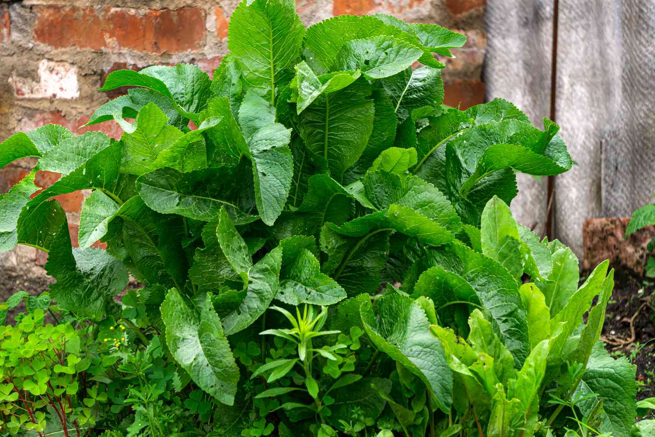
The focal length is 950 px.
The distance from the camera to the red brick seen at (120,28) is 1.41 meters.
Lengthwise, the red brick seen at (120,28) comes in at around 0.25 meters.
